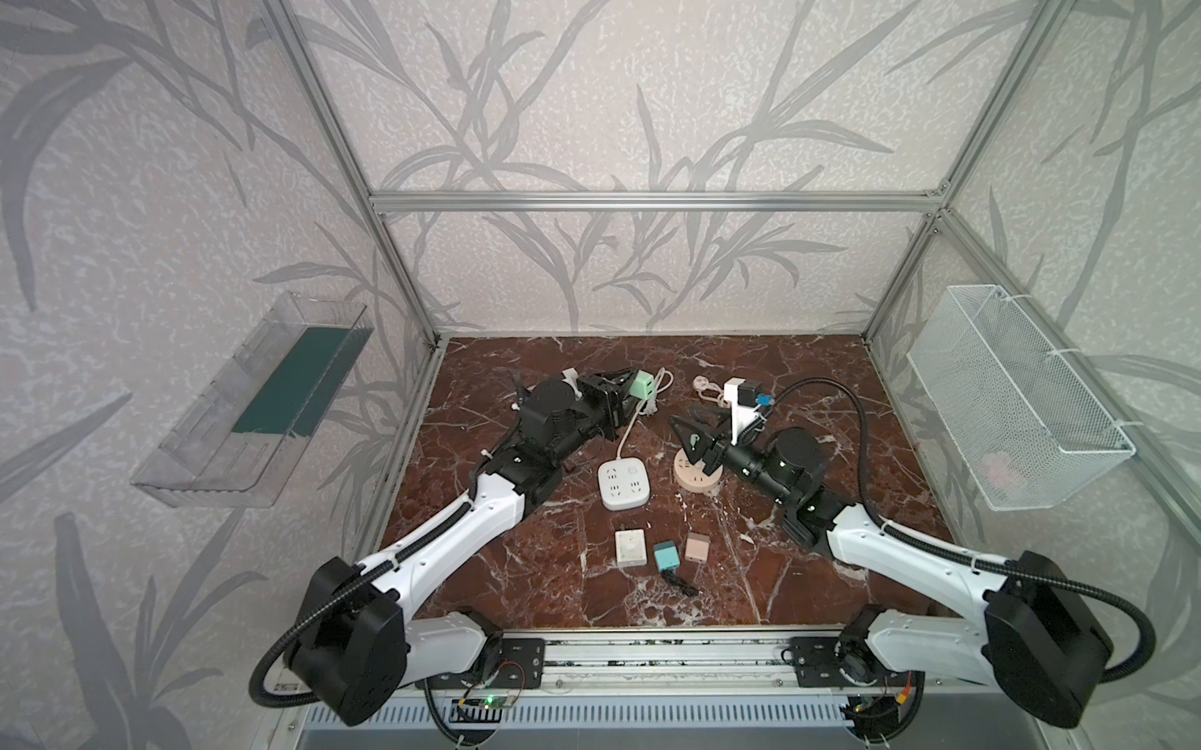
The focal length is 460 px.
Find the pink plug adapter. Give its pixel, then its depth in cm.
(697, 548), 85.7 cm
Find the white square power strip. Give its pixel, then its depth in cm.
(624, 482), 93.5 cm
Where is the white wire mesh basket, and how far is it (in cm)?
(1041, 449), 62.2 cm
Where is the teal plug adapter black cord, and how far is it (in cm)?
(666, 554), 85.4 cm
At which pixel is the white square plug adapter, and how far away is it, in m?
(630, 546), 0.853 m
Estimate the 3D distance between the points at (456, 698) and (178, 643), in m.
0.37
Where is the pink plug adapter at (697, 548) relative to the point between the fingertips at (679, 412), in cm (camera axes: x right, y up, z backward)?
4.7, -26.3, -11.5
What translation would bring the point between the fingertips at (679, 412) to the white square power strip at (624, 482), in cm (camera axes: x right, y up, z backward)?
-9.1, -15.9, -19.2
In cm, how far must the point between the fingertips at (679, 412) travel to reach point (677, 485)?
27.5
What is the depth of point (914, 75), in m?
0.81
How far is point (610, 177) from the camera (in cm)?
95.1
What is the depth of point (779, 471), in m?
0.60
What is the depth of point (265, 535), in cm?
72.3
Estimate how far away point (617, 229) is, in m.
1.05
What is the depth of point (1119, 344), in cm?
64.6
